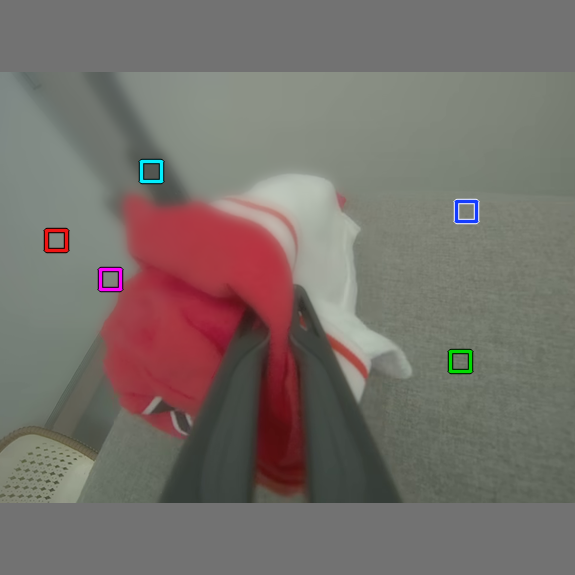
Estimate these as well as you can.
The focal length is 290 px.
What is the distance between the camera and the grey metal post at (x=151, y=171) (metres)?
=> ~0.614 m
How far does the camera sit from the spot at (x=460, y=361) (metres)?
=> ~0.148 m
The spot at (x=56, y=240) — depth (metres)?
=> ~0.443 m
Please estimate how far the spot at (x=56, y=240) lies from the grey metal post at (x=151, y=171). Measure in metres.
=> ~0.262 m
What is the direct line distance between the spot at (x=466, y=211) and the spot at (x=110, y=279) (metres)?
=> ~0.591 m
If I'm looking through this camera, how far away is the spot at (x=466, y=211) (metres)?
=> ~0.207 m
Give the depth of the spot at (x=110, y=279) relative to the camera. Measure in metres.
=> ~0.556 m
